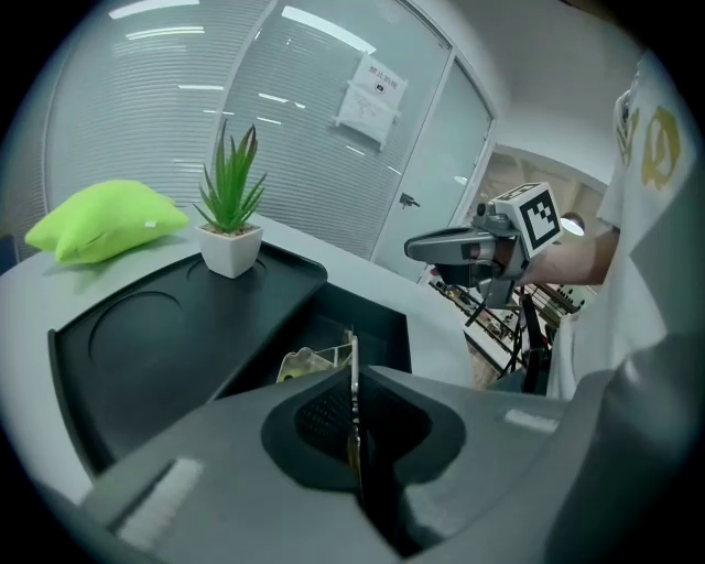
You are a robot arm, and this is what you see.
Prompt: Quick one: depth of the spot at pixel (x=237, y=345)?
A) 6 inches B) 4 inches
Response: B) 4 inches

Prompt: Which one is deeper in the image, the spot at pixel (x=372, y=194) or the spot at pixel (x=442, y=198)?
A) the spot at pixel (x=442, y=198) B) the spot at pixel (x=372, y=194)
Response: A) the spot at pixel (x=442, y=198)

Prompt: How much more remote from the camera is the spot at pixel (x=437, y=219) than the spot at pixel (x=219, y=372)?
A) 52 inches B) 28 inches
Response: A) 52 inches

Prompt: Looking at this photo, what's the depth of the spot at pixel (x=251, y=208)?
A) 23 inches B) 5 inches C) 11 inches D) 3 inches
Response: B) 5 inches

